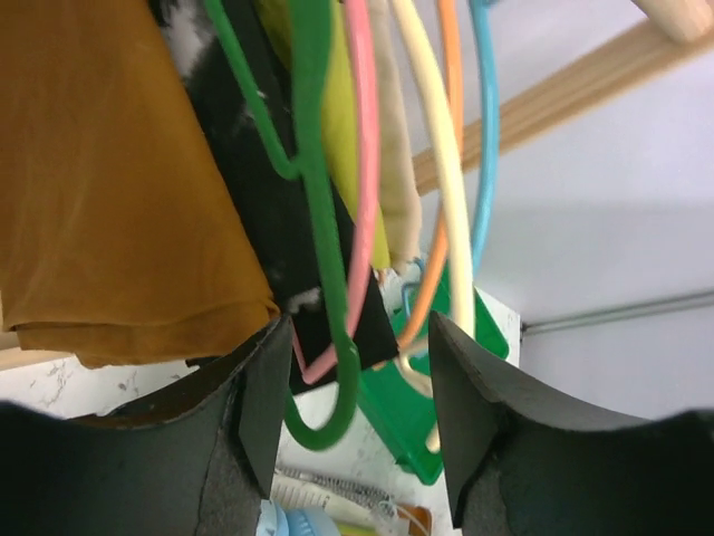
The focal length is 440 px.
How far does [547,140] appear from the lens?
2.007 ft

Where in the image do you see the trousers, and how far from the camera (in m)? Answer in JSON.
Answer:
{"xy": [100, 179], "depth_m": 0.250}

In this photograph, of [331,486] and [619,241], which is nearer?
[331,486]

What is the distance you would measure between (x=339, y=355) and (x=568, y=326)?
1.004 metres

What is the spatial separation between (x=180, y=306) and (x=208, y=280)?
22mm

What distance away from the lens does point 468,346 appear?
11.1 centimetres

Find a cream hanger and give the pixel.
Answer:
[443,166]

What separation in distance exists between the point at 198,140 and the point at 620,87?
35.1cm

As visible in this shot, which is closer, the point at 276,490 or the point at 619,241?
the point at 276,490

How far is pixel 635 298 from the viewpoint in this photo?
94.2cm

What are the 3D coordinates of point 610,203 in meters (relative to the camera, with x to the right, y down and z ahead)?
(0.401, -0.107, 0.702)

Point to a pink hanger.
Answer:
[364,112]

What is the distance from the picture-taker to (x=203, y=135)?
0.235 metres

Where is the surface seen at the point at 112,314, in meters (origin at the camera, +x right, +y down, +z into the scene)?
(-0.145, 0.026, 0.251)

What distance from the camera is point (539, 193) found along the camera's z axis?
28.00 inches

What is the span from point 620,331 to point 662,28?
80.9cm

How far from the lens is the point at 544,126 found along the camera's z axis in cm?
42.3

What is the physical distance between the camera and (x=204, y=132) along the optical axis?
0.241m

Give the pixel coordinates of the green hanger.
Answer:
(321, 223)

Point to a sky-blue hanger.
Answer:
(488, 112)

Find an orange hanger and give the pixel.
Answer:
(450, 45)

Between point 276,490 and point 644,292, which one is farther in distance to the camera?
point 644,292

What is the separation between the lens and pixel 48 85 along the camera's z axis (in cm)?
28.1
